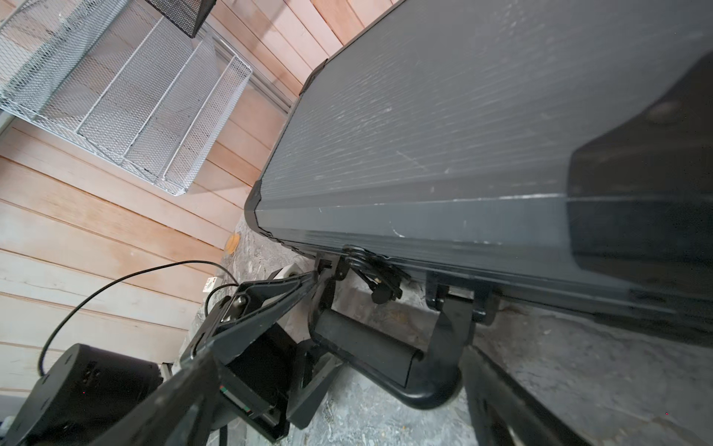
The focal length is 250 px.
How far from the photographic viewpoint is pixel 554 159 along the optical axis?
0.075m

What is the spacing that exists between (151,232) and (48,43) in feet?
1.140

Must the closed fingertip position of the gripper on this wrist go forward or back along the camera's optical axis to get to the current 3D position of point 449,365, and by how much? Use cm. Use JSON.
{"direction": "forward", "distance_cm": 1.9}

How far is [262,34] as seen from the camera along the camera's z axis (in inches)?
23.94

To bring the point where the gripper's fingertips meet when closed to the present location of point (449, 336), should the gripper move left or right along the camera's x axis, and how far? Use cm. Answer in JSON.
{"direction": "right", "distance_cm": 5.2}

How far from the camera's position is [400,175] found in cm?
11.8

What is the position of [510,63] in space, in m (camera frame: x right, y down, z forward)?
(0.070, -0.061, 0.103)

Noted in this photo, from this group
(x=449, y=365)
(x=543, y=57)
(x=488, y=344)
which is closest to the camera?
(x=543, y=57)

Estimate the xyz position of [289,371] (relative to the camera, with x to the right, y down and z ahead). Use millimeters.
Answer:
(-41, 110, 194)

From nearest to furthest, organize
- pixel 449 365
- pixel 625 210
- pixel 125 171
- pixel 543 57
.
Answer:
pixel 625 210 → pixel 543 57 → pixel 449 365 → pixel 125 171

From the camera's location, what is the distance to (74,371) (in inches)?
6.16

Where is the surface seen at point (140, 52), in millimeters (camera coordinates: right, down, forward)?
(-409, -319, 504)

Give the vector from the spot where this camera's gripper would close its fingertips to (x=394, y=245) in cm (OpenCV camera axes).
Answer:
(2.6, -3.8, 3.6)

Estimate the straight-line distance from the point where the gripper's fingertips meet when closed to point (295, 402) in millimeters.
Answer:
118

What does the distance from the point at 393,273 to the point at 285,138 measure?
0.201 m

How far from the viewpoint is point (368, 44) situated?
23.4 centimetres

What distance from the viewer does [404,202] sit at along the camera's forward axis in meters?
0.109

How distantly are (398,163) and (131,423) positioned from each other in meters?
0.125

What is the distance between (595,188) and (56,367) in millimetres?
297

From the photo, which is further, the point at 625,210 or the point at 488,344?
the point at 488,344

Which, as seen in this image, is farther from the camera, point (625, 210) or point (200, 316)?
point (200, 316)

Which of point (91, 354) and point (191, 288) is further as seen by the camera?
point (191, 288)

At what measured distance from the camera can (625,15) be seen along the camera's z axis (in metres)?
0.080

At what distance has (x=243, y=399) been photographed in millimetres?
176

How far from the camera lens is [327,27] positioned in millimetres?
538

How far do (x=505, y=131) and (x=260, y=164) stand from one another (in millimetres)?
709
